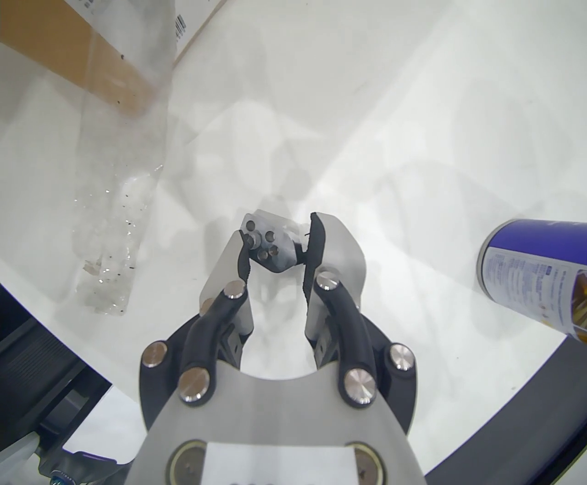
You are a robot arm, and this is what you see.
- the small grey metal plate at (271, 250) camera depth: 12.2 centimeters
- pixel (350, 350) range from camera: 6.5 centimeters
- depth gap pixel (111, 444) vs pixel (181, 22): 30.5 centimeters
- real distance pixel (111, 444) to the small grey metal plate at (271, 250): 64.9 centimeters
